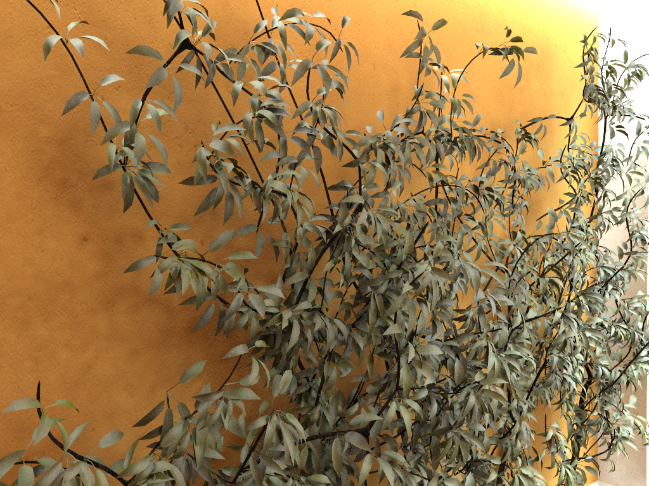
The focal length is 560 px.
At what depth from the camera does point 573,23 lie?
286cm

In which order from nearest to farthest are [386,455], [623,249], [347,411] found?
[386,455] → [347,411] → [623,249]

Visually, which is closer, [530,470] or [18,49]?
[18,49]

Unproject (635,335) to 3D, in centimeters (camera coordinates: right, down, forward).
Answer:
(141, 42, 255)

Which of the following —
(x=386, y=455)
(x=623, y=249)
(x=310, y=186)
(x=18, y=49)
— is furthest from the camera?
(x=623, y=249)

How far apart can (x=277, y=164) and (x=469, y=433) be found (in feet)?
2.87

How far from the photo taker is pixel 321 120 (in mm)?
1336

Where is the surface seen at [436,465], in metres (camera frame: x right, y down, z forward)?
(0.30, 0.61, 1.53)

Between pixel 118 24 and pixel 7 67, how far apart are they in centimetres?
29

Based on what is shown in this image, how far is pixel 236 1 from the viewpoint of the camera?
5.40 feet

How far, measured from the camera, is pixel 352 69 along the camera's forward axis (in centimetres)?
193

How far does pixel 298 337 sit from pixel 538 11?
84.6 inches

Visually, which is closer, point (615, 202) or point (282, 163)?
point (282, 163)

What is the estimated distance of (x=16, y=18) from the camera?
1.29 m

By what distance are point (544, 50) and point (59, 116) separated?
224 centimetres

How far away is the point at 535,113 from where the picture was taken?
2648mm

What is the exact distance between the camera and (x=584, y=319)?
9.73 feet

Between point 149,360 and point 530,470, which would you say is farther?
point 530,470

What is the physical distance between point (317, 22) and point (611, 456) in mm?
2709

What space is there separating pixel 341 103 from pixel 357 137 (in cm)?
13

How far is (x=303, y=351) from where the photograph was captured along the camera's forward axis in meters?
1.53

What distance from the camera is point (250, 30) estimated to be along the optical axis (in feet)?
5.50

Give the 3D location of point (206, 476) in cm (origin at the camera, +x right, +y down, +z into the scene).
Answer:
(-27, 53, 128)
